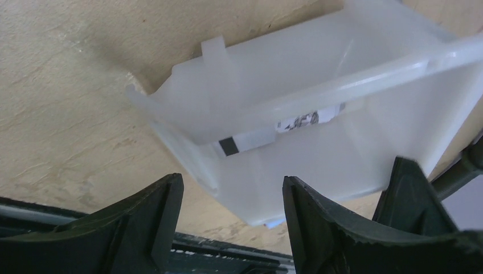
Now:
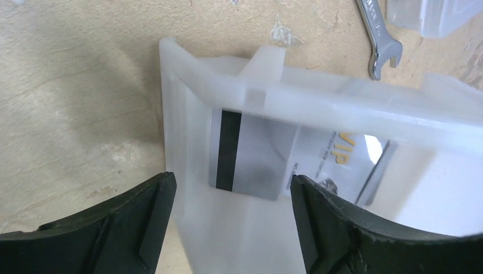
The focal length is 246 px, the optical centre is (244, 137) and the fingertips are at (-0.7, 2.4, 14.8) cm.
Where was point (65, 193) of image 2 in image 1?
[95, 146]
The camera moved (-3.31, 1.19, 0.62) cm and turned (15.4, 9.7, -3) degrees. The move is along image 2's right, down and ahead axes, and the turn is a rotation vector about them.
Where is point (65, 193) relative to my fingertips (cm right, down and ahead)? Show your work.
Same point in image 1: (95, 146)
Lens distortion: small
Without the rotation = (95, 146) rotated by (-15.4, -9.7, 3) degrees = (19, 210)
Disparity in x = 19 − 65 = -46 px
Pixels from centre = 19 − 244 = -225 px
Depth = (focal length × move right − pixels from centre × move ahead) / disparity = (246 × (-3.31) − (-225) × 0.62) / (-46) = (-814.26 − (-139.5)) / (-46) = -674.76 / (-46) = 14.7 cm
Right of the camera = (x − centre x) × depth / focal length = (65 − 244) × 14.7 / 246 = -10.7 cm
Down from the camera = (y − centre y) × depth / focal length = (193 − 137) × 14.7 / 246 = 3.3 cm
Offset = (right, down, depth) − fingertips = (-10.7, 3.3, 14.7) − (-0.7, 2.4, 14.8) = (-10.0, 0.9, -0.1) cm
Between the fingers? no
